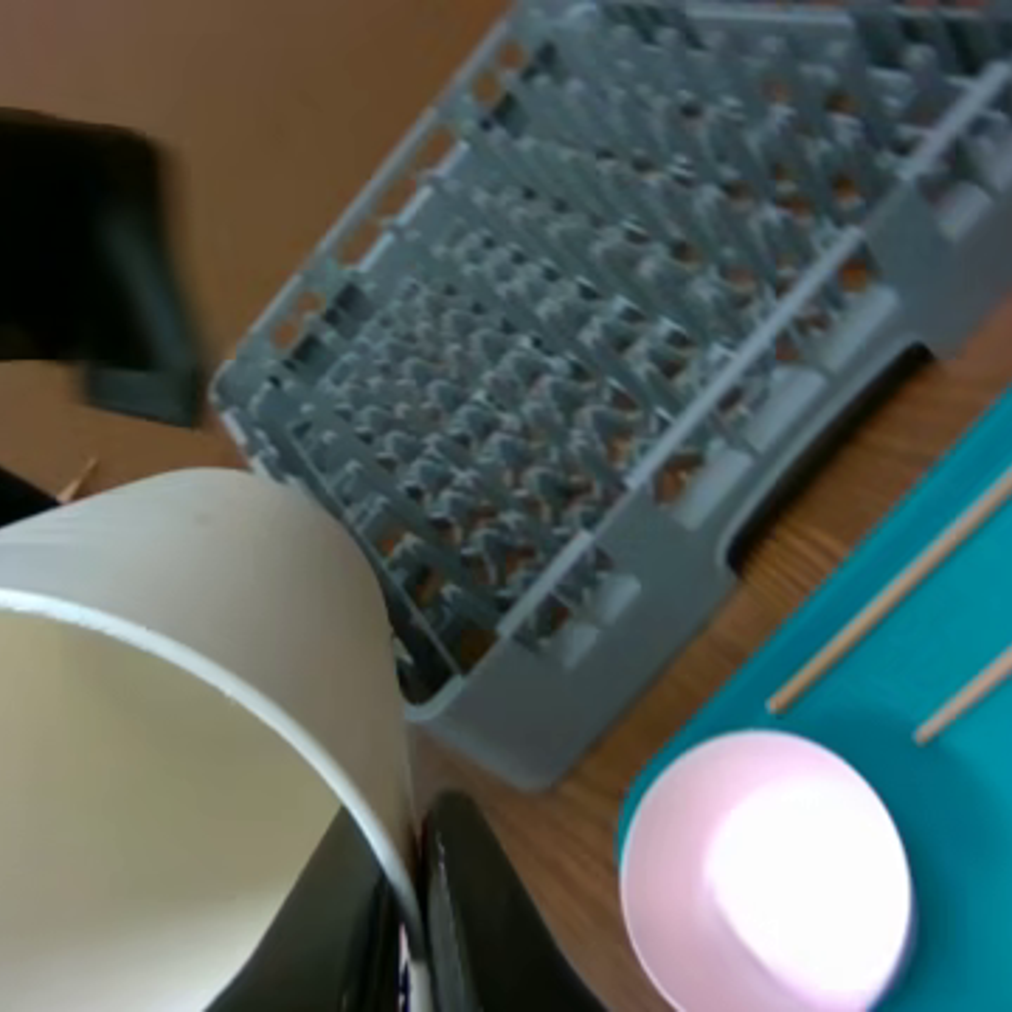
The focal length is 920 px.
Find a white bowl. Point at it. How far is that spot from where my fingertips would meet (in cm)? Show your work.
Where the fingertips would meet: at (406, 837), depth ≈ 9.5 cm
White bowl: at (768, 900), depth ≈ 37.8 cm
Ahead = object depth - fingertip depth = 37.8 - 9.5 = 28.3 cm
Right of the fingertips ≈ 15.1 cm
Down from the fingertips ≈ 13.2 cm
Distance = √(ahead² + right² + down²) = √(28.3² + 15.1² + 13.2²) = 34.7 cm
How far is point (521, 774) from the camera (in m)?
0.500
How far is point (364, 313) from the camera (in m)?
0.833
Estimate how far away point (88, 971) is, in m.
0.123
